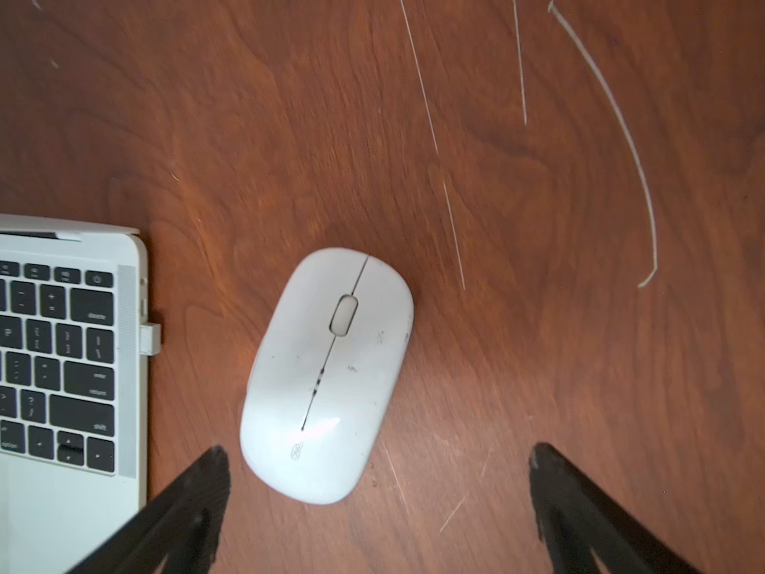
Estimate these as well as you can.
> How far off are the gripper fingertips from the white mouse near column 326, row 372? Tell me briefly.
I'd put it at 4.2 centimeters.
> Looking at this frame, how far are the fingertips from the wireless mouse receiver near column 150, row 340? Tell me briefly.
roughly 14.4 centimeters
